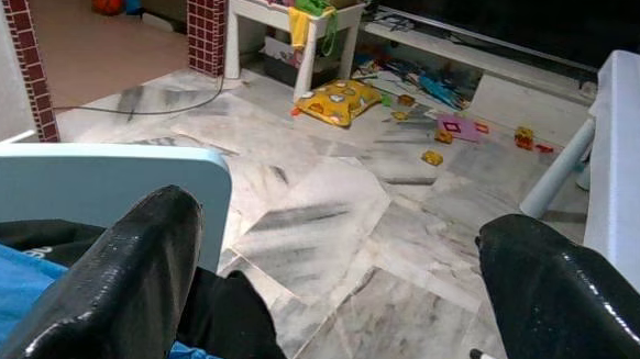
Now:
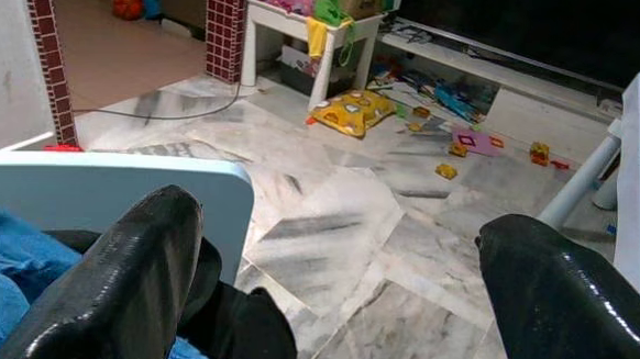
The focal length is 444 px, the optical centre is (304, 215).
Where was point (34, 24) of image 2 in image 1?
[9, 20]
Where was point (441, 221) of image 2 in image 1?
[428, 207]
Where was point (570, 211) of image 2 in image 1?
[554, 193]
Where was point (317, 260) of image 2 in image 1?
[305, 250]
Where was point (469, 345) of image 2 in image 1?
[457, 328]
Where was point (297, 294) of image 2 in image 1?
[286, 284]
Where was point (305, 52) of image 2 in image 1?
[288, 42]
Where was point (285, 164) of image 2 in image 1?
[271, 155]
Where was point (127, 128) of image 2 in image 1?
[110, 125]
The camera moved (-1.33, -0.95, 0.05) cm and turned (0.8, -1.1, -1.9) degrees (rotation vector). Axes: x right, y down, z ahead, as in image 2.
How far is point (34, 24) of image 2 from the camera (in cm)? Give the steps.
Same point in image 1: (9, 20)
Lens distortion: small
Corrected for the turn = (9, 20) rotated by (-0.8, 1.1, 1.9) degrees = (29, 20)
Parallax in x = 29 - 34 = -5 px, too small to triangulate
Estimated depth ≈ 111.8 cm
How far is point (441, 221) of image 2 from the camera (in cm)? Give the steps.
Same point in image 1: (428, 207)
Lens distortion: small
Corrected for the turn = (428, 207) rotated by (-0.8, 1.1, 1.9) degrees = (437, 217)
Parallax in x = 437 - 441 = -4 px, too small to triangulate
Estimated depth ≈ 140.7 cm
